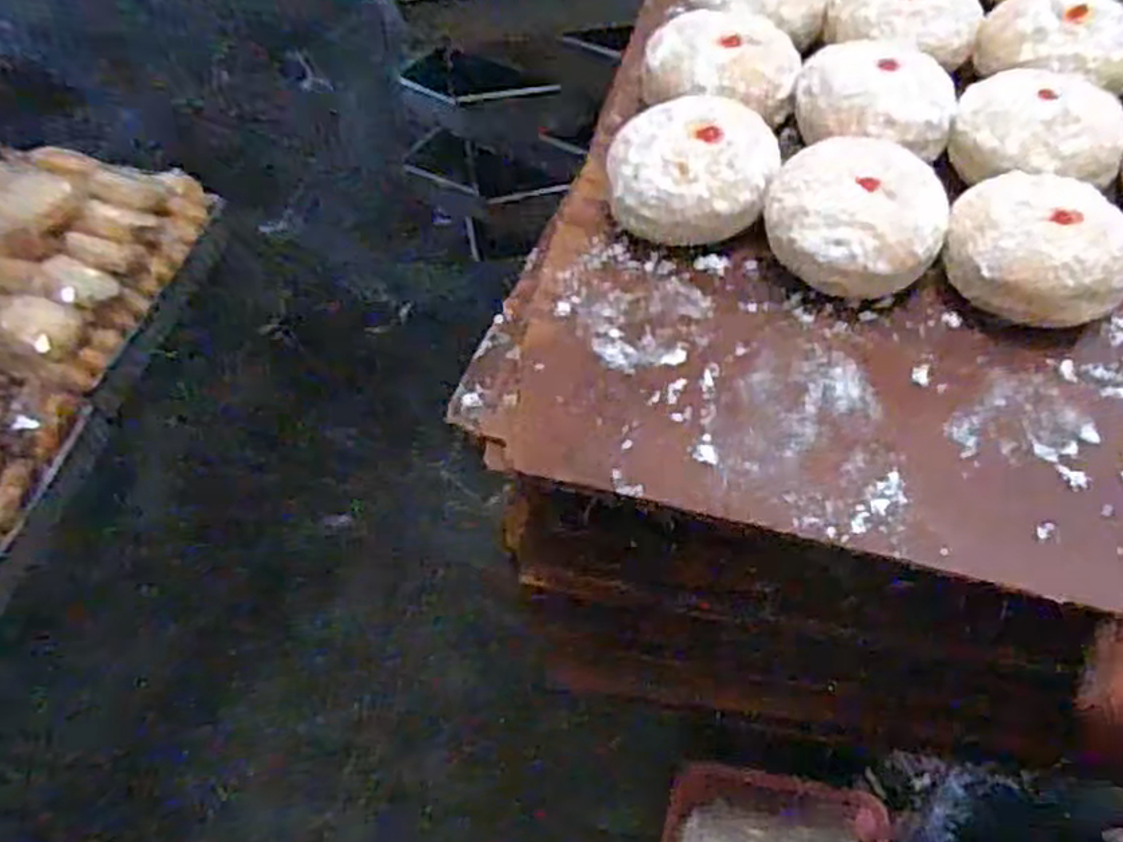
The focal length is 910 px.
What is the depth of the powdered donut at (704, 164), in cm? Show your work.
Endpoints: (604, 164), (781, 164)
Actual size ≈ 9.1 cm
Size in the image = 781 - 604 = 177 px
Distance from the camera = focal length · actual size / size in the image = 910 · 9.1 / 177 = 46.8 cm
